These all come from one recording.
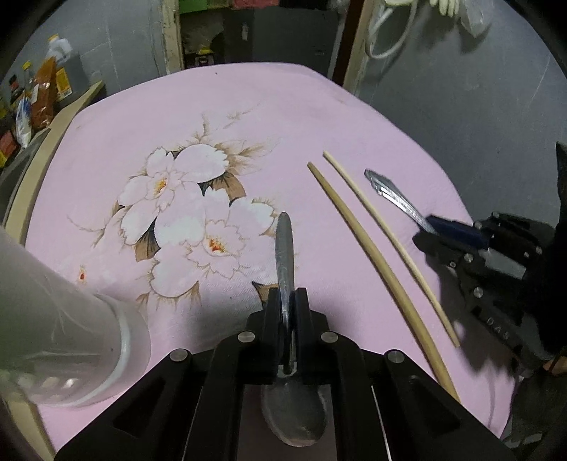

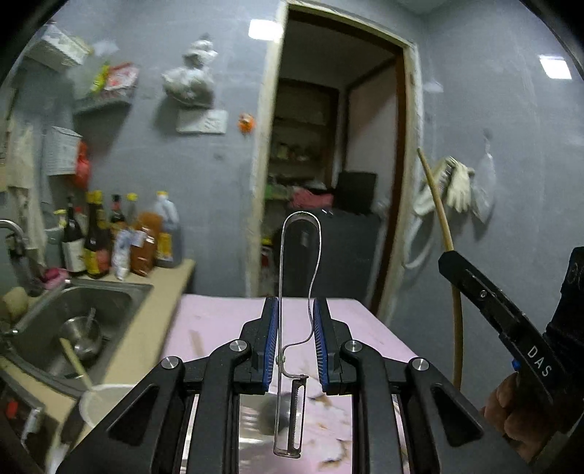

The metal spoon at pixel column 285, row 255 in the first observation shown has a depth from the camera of 13cm.
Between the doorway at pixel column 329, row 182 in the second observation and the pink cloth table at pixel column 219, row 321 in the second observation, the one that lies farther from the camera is the doorway.
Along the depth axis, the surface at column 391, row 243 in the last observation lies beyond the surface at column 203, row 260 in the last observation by 29cm.
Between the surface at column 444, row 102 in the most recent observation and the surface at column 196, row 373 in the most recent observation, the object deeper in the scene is the surface at column 444, row 102 in the most recent observation.
